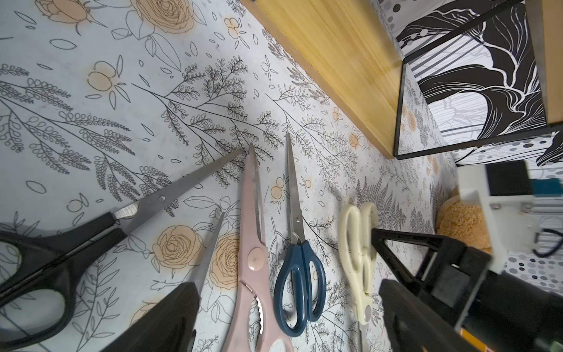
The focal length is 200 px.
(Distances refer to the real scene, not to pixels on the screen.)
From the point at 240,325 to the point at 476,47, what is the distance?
22.81 inches

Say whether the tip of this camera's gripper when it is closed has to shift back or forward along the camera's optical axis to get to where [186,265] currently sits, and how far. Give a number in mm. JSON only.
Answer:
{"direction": "forward", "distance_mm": 39}

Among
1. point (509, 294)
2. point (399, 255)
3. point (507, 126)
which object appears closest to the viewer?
point (509, 294)

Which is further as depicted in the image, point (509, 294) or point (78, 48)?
point (509, 294)

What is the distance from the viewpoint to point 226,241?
153 mm

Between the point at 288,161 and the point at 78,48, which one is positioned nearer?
the point at 78,48

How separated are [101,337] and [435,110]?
0.674 m

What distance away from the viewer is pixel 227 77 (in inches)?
6.50

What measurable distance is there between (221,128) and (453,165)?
0.692 metres

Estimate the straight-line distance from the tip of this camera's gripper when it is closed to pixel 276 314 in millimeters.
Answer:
85

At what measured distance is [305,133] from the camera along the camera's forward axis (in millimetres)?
217

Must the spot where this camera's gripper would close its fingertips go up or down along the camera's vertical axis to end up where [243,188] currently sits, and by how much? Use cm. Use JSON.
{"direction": "up", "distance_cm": 4.2}

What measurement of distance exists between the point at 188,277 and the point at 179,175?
0.215 ft

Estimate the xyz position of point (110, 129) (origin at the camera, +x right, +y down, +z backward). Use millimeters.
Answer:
(-102, -26, -116)

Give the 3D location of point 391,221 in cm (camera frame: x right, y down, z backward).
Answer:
(17.0, 6.6, -31.6)

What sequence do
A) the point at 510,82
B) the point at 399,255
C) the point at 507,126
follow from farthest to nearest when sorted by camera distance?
the point at 507,126, the point at 510,82, the point at 399,255

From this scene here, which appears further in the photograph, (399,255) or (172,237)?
(399,255)

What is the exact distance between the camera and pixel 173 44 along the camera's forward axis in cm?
14.1

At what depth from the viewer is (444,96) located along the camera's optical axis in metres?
0.475

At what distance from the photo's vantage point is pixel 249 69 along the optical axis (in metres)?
0.179

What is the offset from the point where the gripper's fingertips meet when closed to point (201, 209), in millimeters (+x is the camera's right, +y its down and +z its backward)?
(-60, -28, -49)

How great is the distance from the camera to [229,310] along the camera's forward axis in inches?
5.92

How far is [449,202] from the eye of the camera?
42.5 cm

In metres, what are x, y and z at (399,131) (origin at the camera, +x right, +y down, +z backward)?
(0.195, -0.072, -0.335)

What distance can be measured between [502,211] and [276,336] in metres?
0.211

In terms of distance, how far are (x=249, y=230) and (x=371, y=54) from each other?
0.305 m

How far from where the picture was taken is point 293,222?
186 millimetres
